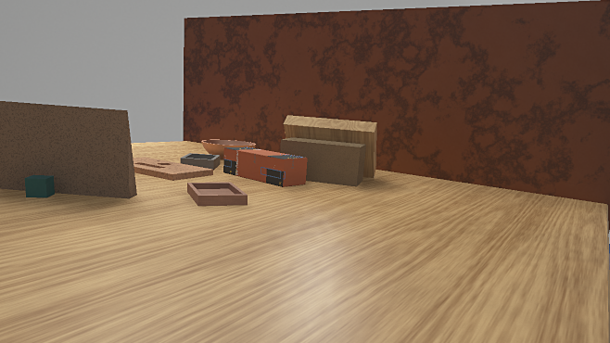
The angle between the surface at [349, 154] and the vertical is 0 deg.
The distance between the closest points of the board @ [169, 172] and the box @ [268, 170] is 3.1 centimetres.
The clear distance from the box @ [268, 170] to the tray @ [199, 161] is 2.7 centimetres.
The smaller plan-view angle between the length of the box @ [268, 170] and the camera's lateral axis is 42 deg.
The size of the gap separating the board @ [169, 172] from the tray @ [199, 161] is 0.6 centimetres.
